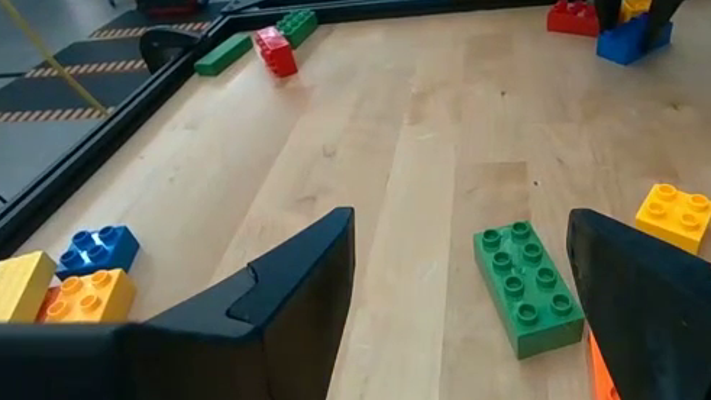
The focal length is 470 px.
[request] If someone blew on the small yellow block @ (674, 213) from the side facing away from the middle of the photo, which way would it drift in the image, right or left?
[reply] left
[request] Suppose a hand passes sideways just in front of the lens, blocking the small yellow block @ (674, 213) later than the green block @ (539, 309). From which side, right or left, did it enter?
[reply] left
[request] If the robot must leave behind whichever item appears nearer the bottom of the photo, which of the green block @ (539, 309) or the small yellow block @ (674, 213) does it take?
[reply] the small yellow block
